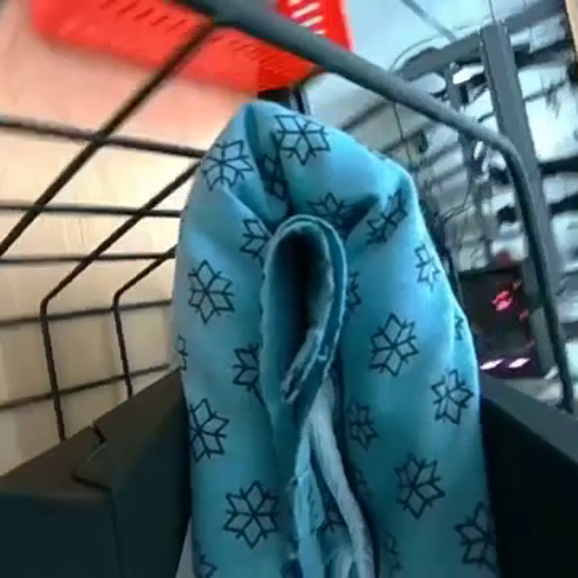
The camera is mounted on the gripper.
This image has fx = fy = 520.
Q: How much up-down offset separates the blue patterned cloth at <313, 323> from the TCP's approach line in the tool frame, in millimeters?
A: up: 23
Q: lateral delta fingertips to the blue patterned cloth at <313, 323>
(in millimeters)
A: left: 3
